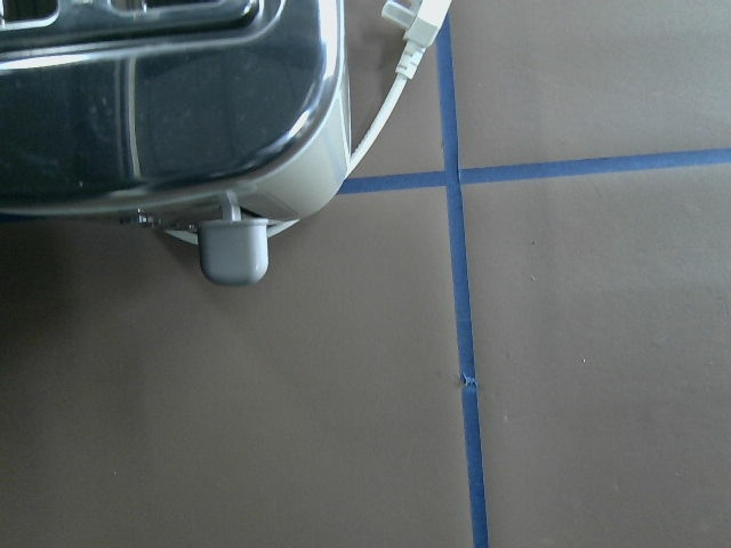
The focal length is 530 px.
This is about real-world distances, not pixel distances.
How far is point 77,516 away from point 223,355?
0.473 feet

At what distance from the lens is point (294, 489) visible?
1.145 feet

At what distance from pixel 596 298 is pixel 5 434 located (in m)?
0.398

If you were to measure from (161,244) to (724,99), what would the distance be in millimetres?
378

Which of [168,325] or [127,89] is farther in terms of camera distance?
[168,325]

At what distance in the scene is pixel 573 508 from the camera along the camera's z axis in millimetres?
351

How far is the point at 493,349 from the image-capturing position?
0.348 metres

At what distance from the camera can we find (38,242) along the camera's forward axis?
343mm

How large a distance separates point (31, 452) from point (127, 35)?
30.4 cm

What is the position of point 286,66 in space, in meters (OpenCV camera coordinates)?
(-0.024, -0.064, 0.161)

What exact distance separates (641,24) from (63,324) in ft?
1.386

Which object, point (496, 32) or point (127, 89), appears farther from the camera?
point (496, 32)

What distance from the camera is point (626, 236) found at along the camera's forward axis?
34.7 centimetres

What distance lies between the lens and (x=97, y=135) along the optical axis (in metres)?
0.159

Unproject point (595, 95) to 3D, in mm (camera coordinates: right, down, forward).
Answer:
(149, -118, 344)

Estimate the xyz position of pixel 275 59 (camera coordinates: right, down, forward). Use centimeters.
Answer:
(-2.7, -6.6, 16.1)

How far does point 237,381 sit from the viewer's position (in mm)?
347

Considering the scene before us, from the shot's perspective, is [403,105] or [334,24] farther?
[403,105]

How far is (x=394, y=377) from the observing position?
1.141 ft

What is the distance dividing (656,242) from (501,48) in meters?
0.161

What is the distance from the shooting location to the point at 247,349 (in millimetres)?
346
